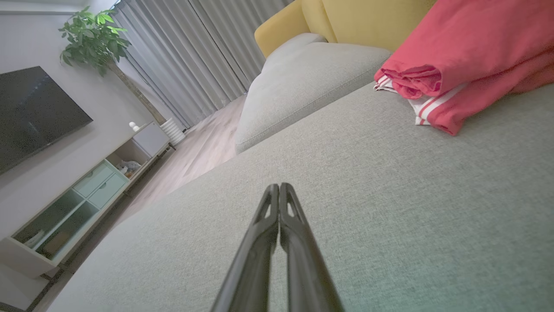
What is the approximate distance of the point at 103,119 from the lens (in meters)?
2.544

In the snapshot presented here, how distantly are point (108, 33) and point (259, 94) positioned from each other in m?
2.928

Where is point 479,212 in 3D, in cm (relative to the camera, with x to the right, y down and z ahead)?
(13.1, 2.6, 13.4)

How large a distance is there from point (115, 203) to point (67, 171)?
52.8 cm

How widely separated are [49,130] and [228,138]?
1.697 metres

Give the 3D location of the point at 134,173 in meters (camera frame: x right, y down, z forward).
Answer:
(-1.596, 0.009, 2.358)

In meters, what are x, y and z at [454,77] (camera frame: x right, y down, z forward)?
(0.149, -0.081, 0.174)

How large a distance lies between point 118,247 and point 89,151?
8.359 ft

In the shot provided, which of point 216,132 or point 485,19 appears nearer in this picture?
point 485,19

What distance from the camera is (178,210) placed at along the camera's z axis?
37.6 cm

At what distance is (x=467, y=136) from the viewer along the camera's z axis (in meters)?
0.177

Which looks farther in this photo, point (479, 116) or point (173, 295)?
point (173, 295)

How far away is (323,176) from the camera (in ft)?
0.761

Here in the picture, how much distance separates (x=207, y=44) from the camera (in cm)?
317.8

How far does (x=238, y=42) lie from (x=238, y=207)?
354.2 centimetres

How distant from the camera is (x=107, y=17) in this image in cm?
252.3

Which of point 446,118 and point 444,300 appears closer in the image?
point 444,300

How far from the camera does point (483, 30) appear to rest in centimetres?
18.7

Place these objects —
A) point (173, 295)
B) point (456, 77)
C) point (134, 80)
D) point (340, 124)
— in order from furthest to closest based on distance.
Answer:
point (134, 80) > point (340, 124) > point (173, 295) > point (456, 77)

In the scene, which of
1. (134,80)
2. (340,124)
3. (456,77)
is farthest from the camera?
(134,80)

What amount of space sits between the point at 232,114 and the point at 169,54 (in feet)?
5.259

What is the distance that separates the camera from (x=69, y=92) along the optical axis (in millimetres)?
2290

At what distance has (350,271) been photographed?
0.493 ft
